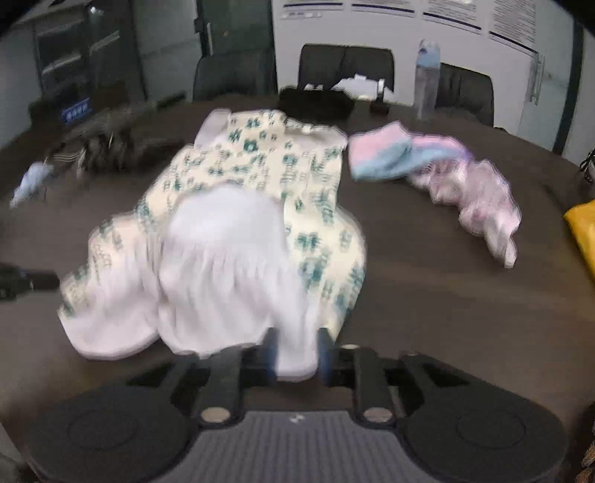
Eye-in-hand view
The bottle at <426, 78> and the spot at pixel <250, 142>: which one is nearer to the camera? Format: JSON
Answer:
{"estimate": "spot at pixel <250, 142>"}
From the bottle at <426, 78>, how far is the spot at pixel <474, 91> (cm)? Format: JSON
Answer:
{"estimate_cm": 96.1}
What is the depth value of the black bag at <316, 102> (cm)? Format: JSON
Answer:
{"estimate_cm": 66.3}
